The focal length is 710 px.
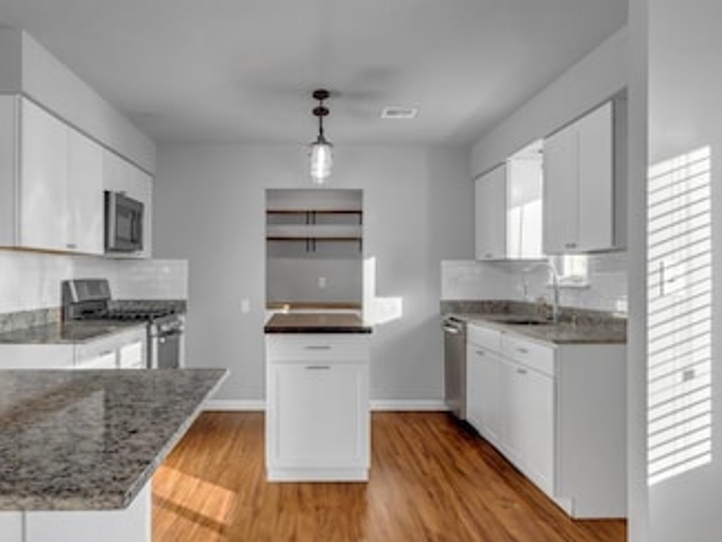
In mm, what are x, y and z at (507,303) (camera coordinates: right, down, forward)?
(1300, 298, 6457)

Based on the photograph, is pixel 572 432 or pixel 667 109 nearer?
pixel 667 109

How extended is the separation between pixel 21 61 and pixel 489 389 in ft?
11.6

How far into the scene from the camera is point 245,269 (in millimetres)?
6433

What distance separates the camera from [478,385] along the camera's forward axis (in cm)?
530

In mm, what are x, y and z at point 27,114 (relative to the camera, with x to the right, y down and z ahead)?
(-1707, -797, 3563)

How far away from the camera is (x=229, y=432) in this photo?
5.50m

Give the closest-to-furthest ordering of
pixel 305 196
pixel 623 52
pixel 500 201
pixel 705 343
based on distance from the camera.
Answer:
pixel 705 343, pixel 623 52, pixel 500 201, pixel 305 196

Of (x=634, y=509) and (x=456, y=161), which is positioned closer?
(x=634, y=509)

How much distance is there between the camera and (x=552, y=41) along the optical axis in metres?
3.80

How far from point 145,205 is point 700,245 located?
464cm

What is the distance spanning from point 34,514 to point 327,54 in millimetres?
3242

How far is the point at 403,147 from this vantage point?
6.60 meters

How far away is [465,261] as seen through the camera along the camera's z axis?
21.7 feet

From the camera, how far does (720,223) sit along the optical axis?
244 centimetres

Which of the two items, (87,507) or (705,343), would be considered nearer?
(87,507)

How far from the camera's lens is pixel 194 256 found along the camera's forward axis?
6413mm

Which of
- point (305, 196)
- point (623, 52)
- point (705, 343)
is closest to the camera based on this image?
point (705, 343)

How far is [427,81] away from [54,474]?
3.88 meters

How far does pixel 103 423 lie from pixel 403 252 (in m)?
5.36

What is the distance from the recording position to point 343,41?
3.72m

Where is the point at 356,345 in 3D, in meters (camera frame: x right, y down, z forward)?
(-0.03, 0.45, 4.24)

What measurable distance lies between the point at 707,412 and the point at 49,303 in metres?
3.99
